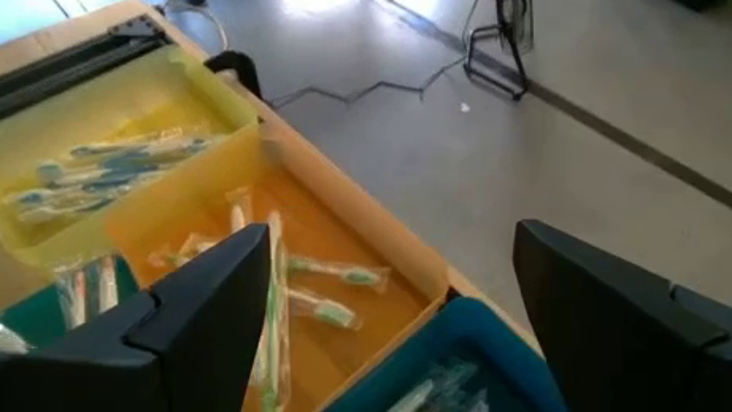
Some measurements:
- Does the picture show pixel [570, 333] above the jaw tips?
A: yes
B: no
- B: no
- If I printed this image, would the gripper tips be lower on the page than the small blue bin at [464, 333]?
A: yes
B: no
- B: no
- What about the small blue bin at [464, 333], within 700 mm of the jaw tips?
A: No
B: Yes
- B: Yes
